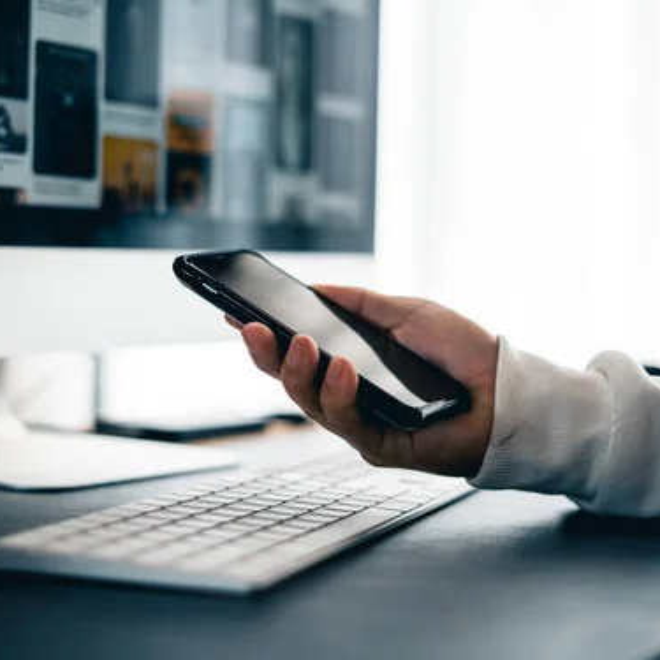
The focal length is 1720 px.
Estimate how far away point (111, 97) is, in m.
1.00
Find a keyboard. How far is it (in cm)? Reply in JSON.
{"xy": [233, 527], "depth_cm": 75.6}
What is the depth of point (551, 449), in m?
0.85
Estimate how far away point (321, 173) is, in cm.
118.6
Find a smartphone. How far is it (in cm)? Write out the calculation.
Pixel: (333, 335)
Edge pixels: (178, 257), (460, 412)
Size in the image = √((460 - 178)² + (412 - 257)²) = 322 px
Real size ≈ 16.3 cm
Depth = focal length × real size / size in the image = 1720 × 16.3 / 322 = 87.1 cm
